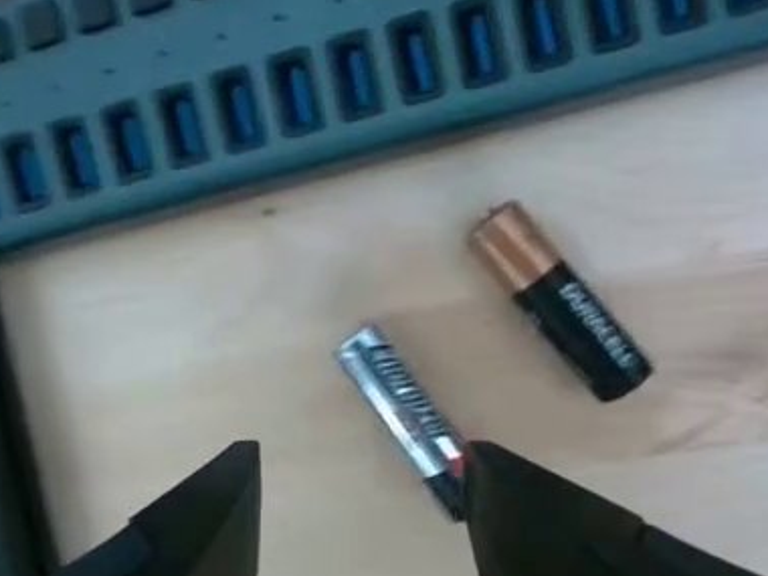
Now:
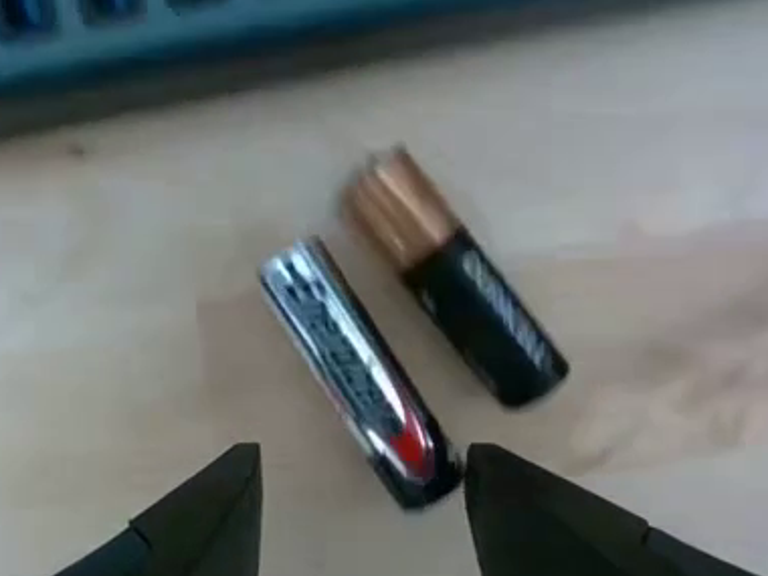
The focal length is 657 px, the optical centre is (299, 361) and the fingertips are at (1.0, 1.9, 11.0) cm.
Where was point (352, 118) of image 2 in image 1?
[482, 172]
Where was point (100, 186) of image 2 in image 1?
[283, 235]
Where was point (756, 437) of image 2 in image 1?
out of view
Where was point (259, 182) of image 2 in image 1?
[404, 227]
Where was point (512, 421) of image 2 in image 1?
[604, 410]
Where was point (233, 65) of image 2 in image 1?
[386, 148]
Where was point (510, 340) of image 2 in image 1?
[598, 348]
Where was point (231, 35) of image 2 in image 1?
[386, 133]
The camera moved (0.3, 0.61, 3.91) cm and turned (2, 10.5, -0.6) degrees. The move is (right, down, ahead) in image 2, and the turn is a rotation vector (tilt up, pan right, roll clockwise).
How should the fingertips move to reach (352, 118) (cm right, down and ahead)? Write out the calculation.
Match in image 1: (482, 172)
Lens distortion: small
Corrected for the turn = (482, 172) rotated by (-2, -10.5, 0.6) degrees = (358, 204)
Shift in y = 204 - 118 = 86 px
Pixels from centre = 204 - 361 = -157 px
Depth = (focal length × move down - pixels from centre × move ahead) / shift = (657 × 0.61 - (-157) × 3.91) / 86 = (400.77 - (-613.87)) / 86 = 1014.64 / 86 = 11.8 cm
Right of the camera = (x - centre x) × depth / focal length = (352 - 299) × 11.8 / 657 = 1.0 cm
Down from the camera = (y - centre y) × depth / focal length = (118 - 361) × 11.8 / 657 = -4.4 cm
Offset = (right, down, depth) - fingertips = (1.0, -4.4, 11.8) - (1.0, 1.9, 11.0) = (0.0, -6.3, 0.8) cm
Between the fingers? no
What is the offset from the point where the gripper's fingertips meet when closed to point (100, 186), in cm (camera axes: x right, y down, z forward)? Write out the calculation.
Match in image 1: (283, 235)
Lens distortion: small
Corrected for the turn = (283, 235) rotated by (-2, -10.5, 0.6) degrees = (162, 255)
Shift in y = 255 - 186 = 69 px
Pixels from centre = 255 - 361 = -106 px
Depth = (focal length × move down - pixels from centre × move ahead) / shift = (657 × 0.61 - (-106) × 3.91) / 69 = (400.77 - (-414.46)) / 69 = 815.23 / 69 = 11.8 cm
Right of the camera = (x - centre x) × depth / focal length = (100 - 299) × 11.8 / 657 = -3.6 cm
Down from the camera = (y - centre y) × depth / focal length = (186 - 361) × 11.8 / 657 = -3.1 cm
Offset = (right, down, depth) - fingertips = (-3.6, -3.1, 11.8) - (1.0, 1.9, 11.0) = (-4.6, -5.0, 0.8) cm
Between the fingers? no
